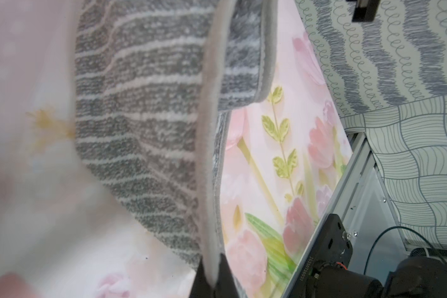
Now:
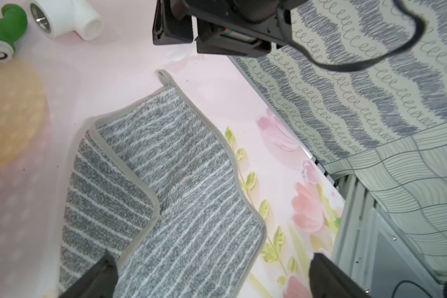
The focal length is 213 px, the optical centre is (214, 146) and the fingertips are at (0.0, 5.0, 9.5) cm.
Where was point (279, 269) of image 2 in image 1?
[288, 187]
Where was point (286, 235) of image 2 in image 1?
[299, 159]
